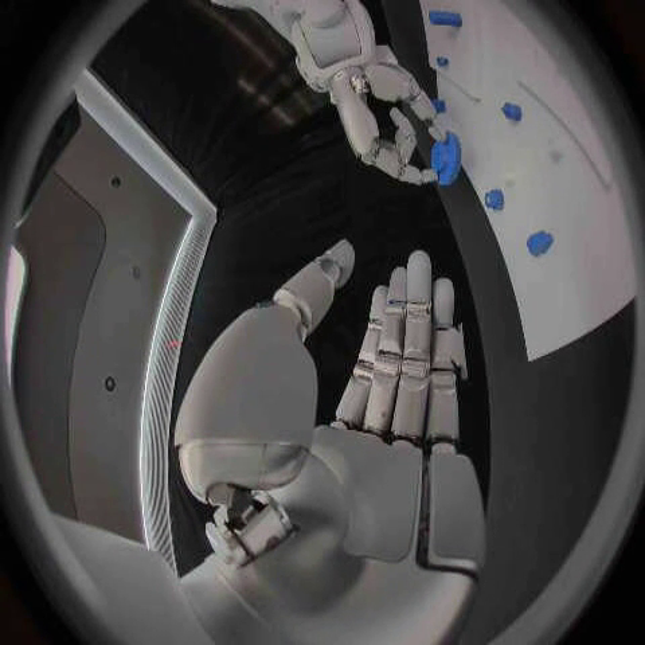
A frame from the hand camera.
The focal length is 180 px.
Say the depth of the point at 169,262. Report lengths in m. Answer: The point at 169,262 sits 1.143 meters from the camera.
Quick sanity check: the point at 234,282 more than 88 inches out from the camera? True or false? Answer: False
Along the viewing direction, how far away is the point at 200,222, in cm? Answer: The distance between the lens and the point at 200,222 is 140.6 centimeters.
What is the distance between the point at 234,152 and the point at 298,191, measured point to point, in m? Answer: The Euclidean distance from the point at 234,152 to the point at 298,191 measures 0.728 meters.
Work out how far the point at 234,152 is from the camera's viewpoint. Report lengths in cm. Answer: The camera is separated from the point at 234,152 by 115.7 centimeters.
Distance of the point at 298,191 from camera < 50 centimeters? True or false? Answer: False
